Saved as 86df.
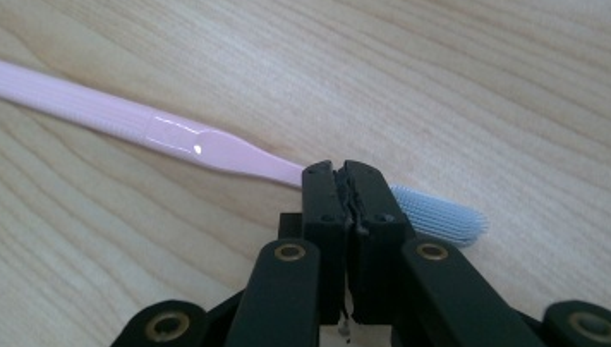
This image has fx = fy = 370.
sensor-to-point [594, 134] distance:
4.1 inches
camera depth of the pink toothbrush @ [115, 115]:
5.0 inches
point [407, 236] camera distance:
3.0 inches
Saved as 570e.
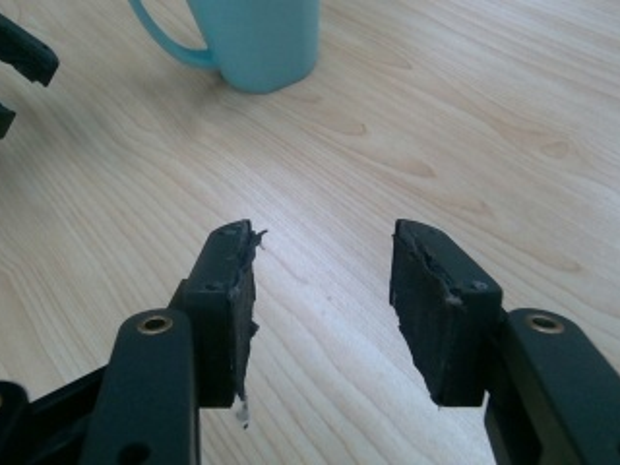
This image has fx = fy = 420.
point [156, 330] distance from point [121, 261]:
7.0 inches
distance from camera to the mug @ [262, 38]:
9.7 inches
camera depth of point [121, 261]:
8.9 inches
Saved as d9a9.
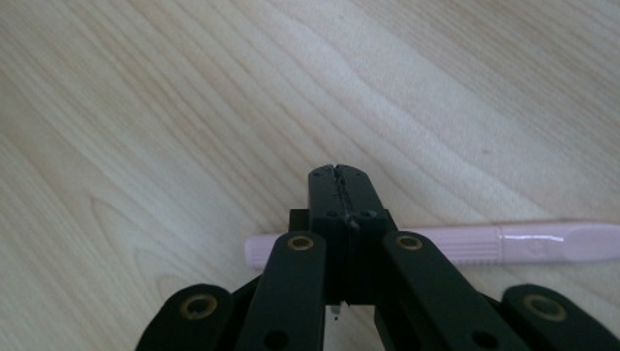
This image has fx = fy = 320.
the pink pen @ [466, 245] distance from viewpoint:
4.1 inches
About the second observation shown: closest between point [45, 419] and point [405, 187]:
Point [45, 419]
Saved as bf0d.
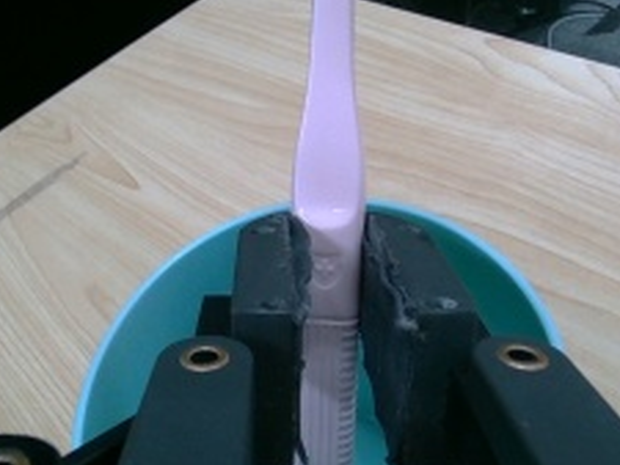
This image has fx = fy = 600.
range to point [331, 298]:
3.8 inches
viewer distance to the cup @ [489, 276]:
4.0 inches
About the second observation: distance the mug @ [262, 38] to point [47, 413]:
9.2 inches
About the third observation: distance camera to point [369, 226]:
2.9 inches
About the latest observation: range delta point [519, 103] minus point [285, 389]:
8.5 inches
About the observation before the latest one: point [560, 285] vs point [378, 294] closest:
Point [378, 294]
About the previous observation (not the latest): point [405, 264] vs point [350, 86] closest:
Point [405, 264]
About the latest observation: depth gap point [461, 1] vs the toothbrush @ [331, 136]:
47.7 inches
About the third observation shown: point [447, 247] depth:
4.1 inches
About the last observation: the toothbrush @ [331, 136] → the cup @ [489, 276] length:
1.4 inches
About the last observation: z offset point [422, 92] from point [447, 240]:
8.1 inches
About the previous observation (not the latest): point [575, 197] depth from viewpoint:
3.9 inches
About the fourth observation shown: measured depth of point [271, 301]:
3.0 inches
